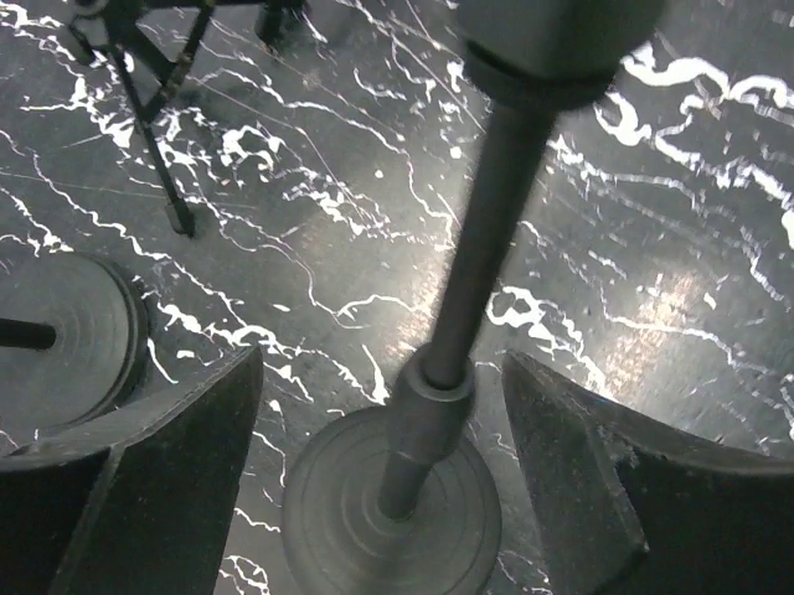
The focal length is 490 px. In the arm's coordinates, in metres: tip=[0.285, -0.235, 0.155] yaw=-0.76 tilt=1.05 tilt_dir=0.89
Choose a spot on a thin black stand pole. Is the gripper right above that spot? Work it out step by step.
Thin black stand pole: at (26, 335)
Going straight down, the gripper lands at: (417, 373)
Error right in the image ~ -0.226 m
Error up in the image ~ 0.021 m
Image right, in the arm's axes = (cos(yaw), sin(yaw)) = (cos(-0.76), sin(-0.76)) = (0.725, -0.689)
Image up, in the arm's axes = (-sin(yaw), cos(yaw)) = (0.689, 0.725)
Move = error right * image right + error up * image up = -0.226 * (0.725, -0.689) + 0.021 * (0.689, 0.725) = (-0.149, 0.171) m
New position = tip + move = (0.285, -0.235) + (-0.149, 0.171) = (0.136, -0.064) m
Length of the move = sqrt((-0.149)**2 + 0.171**2) = 0.227 m
Lined up (within 0.02 m)? 0.227 >= 0.02, so no
